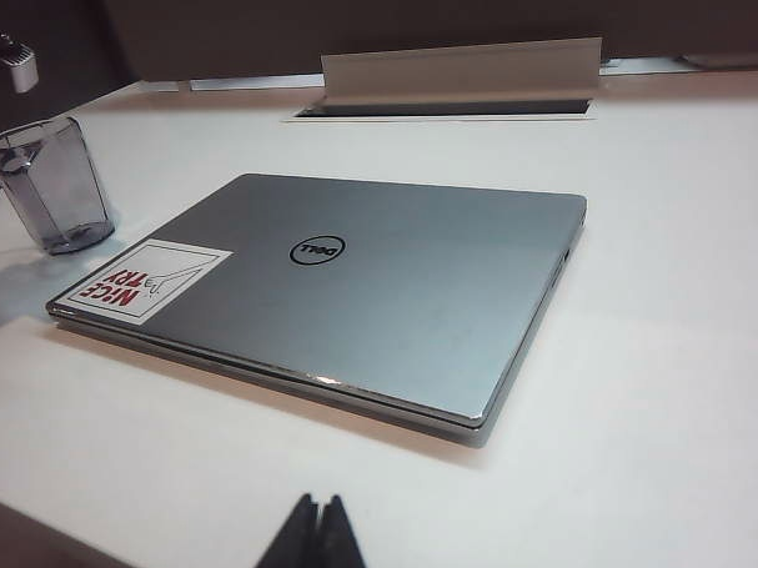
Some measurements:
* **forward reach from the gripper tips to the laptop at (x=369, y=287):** 9.6 in
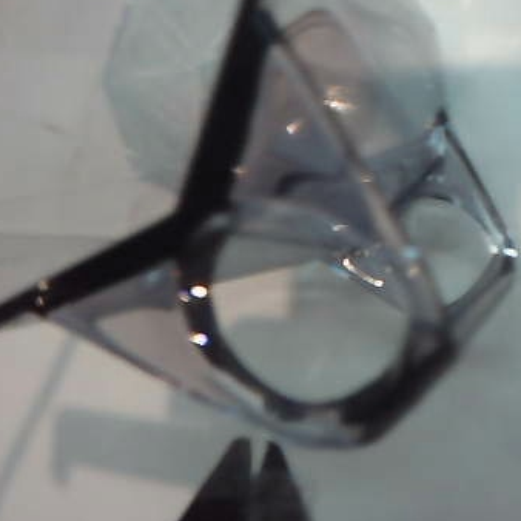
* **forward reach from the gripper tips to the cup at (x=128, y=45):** 5.6 in
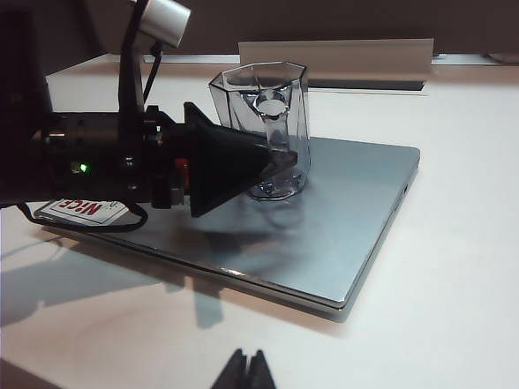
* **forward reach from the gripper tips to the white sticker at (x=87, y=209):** 10.4 in
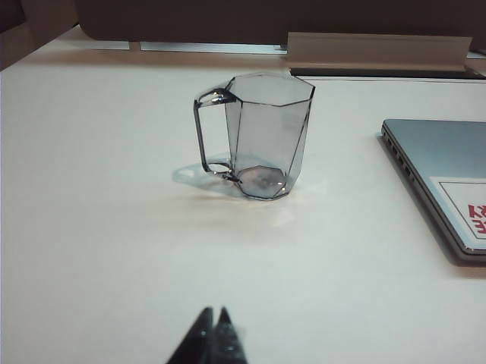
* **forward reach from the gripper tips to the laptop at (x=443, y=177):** 9.4 in
